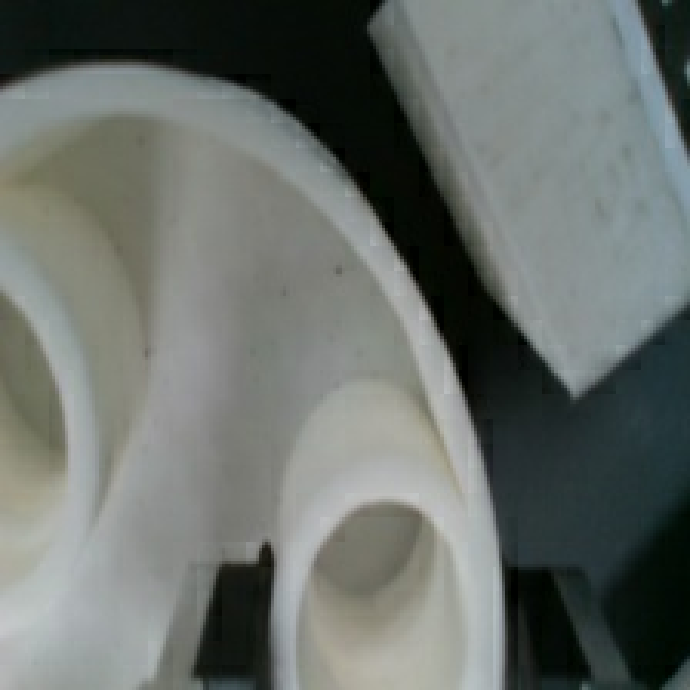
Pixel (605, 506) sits 10.4cm from the camera.
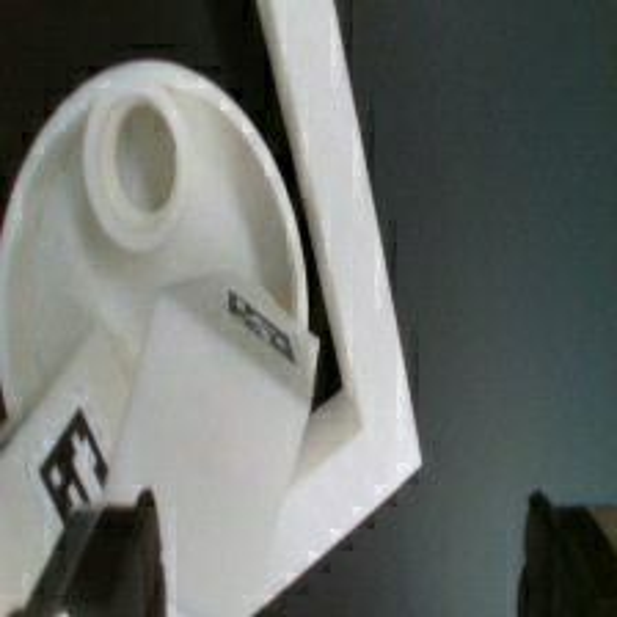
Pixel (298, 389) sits 10.1cm from the camera.
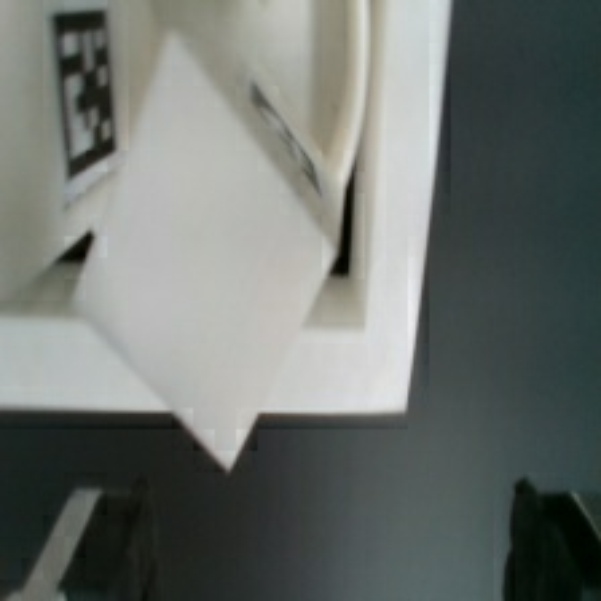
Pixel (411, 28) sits 13.3cm from the camera.
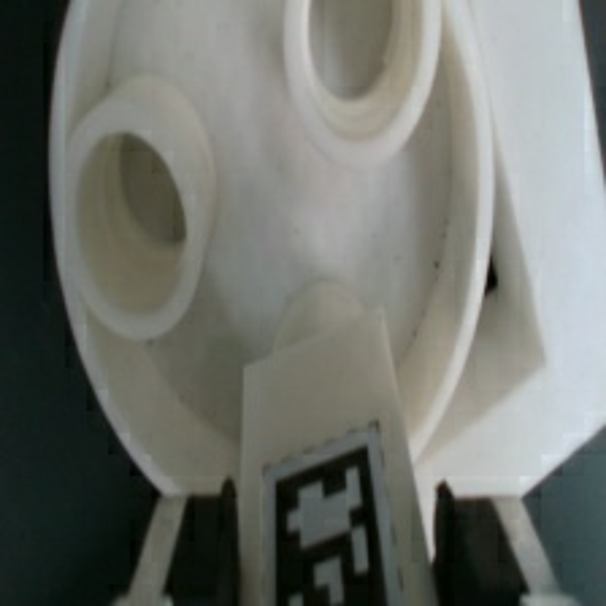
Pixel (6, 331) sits 13.7cm from the camera.
